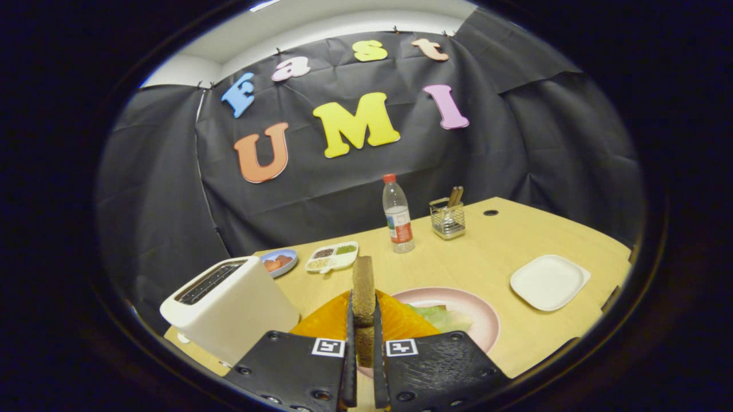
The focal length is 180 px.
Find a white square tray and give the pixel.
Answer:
[548, 281]

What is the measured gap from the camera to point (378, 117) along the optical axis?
753 mm

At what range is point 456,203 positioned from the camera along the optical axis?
44.2cm

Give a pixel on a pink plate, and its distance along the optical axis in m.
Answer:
[484, 320], 0.166 m

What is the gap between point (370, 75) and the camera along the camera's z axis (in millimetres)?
693

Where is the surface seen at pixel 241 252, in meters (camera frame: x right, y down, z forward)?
(-0.722, 0.271, 0.805)

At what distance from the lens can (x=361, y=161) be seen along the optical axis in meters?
0.791

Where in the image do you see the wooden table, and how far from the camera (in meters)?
(515,229), 0.405 meters

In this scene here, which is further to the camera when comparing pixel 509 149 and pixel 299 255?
pixel 509 149

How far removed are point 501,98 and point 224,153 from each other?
5.192 feet

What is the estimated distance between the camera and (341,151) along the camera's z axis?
2.568 ft

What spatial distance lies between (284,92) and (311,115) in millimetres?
259

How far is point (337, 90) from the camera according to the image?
2.333ft

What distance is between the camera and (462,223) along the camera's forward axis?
18.77 inches

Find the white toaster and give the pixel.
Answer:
[229, 306]

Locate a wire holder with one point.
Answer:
(448,219)

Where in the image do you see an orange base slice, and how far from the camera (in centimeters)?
(323,320), 8.7 centimeters

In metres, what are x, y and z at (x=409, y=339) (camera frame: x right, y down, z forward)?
(0.018, 0.070, 0.063)

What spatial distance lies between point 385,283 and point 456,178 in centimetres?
69.2

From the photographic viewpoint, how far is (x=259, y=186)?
773 mm

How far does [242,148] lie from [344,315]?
1.009 m

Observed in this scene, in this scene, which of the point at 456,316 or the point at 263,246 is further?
the point at 263,246

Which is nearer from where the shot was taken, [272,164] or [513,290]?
[513,290]
